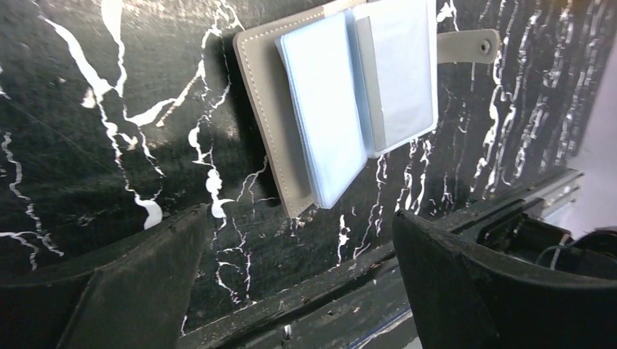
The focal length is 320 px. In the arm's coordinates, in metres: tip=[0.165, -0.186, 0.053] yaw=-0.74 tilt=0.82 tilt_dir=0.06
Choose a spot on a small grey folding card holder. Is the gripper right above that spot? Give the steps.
Small grey folding card holder: at (380, 38)
Going straight down, the gripper lands at: (253, 188)
Error right in the picture ≈ 0.077 m
Error up in the picture ≈ 0.083 m
Picture right, in the arm's axes = (cos(yaw), sin(yaw)) = (cos(-0.74), sin(-0.74)) = (0.738, -0.674)
Picture up, in the arm's axes = (-sin(yaw), cos(yaw)) = (0.674, 0.738)
Move = error right * picture right + error up * picture up = 0.077 * (0.738, -0.674) + 0.083 * (0.674, 0.738) = (0.113, 0.009) m
Target = tip + move = (0.165, -0.186) + (0.113, 0.009) = (0.278, -0.177) m
Length of the move = sqrt(0.113^2 + 0.009^2) = 0.113 m
Lined up (within 0.02 m)? 0.113 >= 0.02, so no
